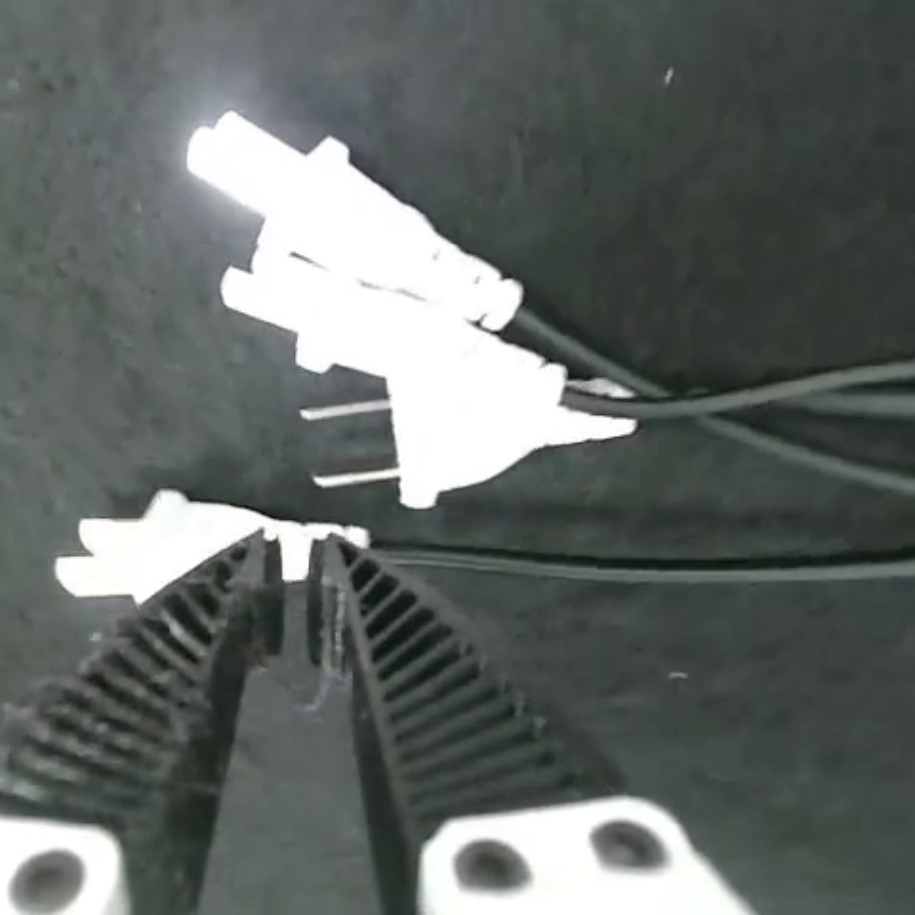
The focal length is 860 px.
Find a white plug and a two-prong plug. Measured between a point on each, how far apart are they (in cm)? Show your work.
White plug: at (153, 544), depth ≈ 16.4 cm
Two-prong plug: at (477, 429), depth ≈ 14.4 cm
Difference across the image ≈ 6.2 cm
Depth difference = 16.4 - 14.4 = 2.0 cm
Straight-line distance = sqrt(difference across the image^2 + depth difference^2) = sqrt(6.2^2 + 2.0^2) = 6.5 cm
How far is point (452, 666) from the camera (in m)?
0.101
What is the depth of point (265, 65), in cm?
13.6
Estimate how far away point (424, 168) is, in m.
0.138
